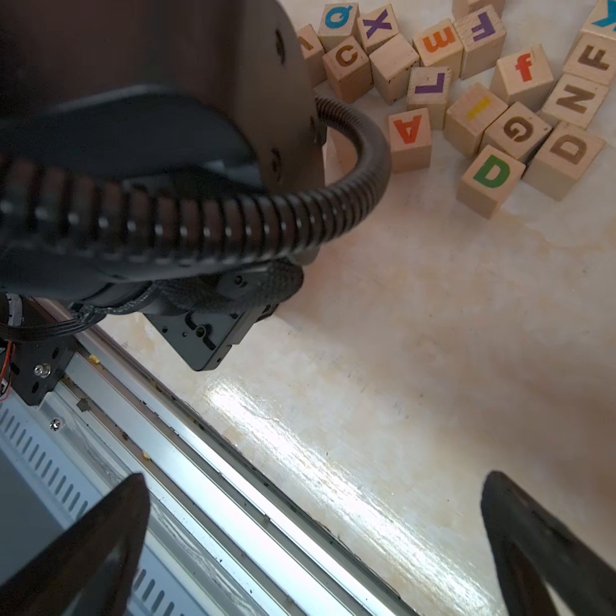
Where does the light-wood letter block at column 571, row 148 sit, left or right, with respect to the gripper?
right
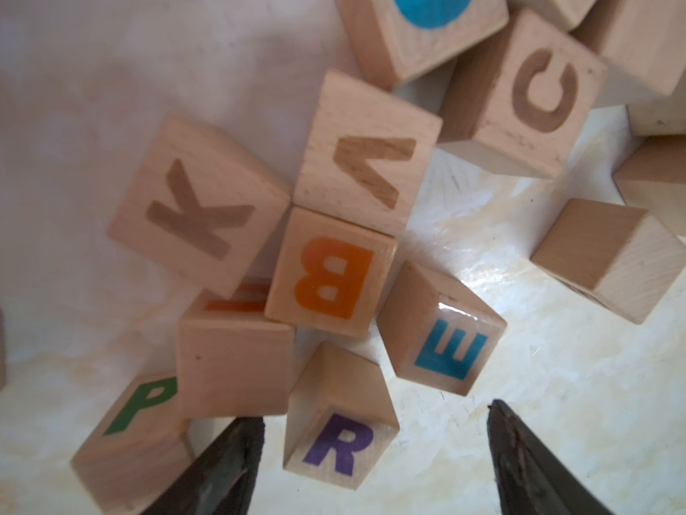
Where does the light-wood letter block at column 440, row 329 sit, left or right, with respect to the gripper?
right
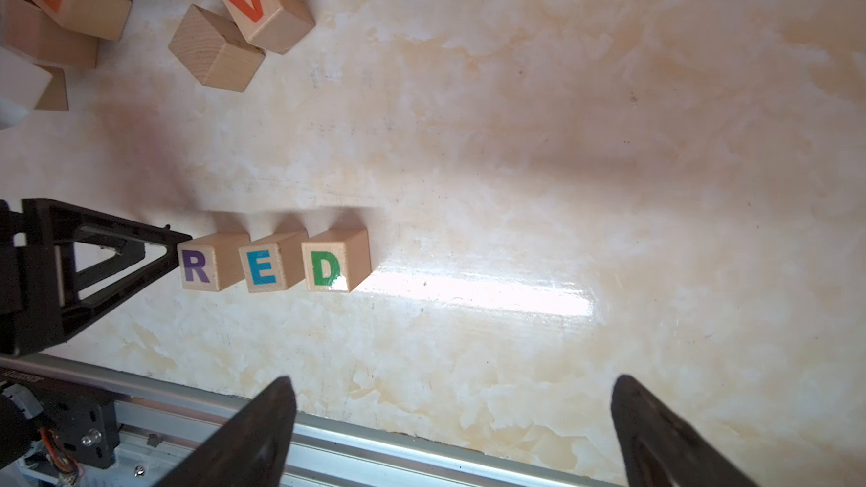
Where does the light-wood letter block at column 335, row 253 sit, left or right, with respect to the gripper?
left
